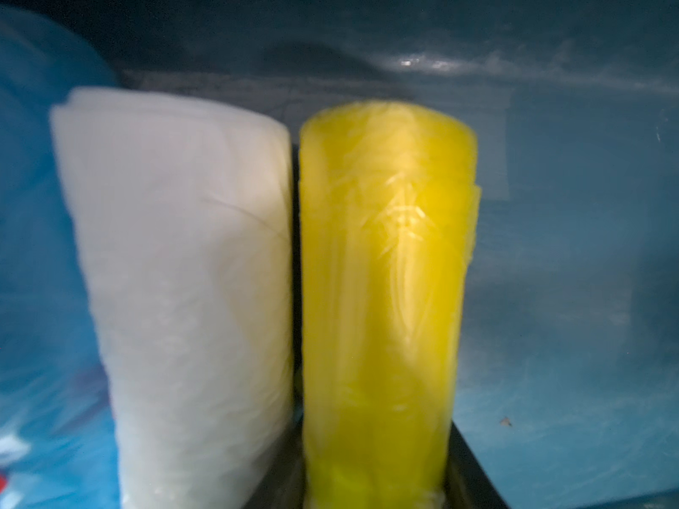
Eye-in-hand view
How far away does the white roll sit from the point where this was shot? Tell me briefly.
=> Approximately 55 millimeters.
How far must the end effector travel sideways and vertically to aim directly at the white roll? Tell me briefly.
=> Shift it 38 millimeters left and 77 millimeters up.
